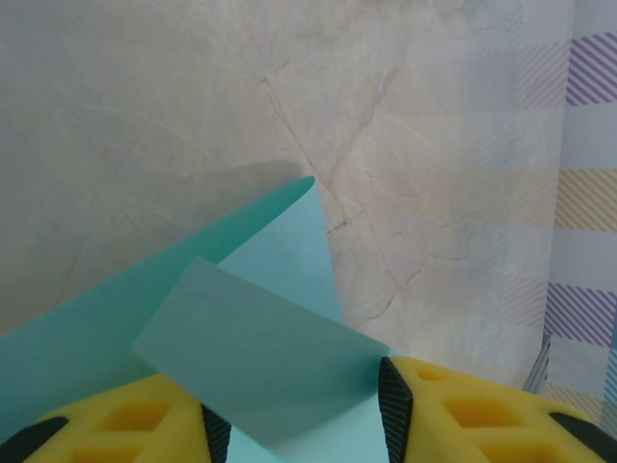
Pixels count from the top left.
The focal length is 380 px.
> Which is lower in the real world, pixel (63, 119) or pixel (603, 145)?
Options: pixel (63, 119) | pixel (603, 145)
pixel (63, 119)
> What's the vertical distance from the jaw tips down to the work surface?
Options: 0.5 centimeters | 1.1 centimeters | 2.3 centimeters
2.3 centimeters
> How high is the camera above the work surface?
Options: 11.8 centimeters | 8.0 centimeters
8.0 centimeters
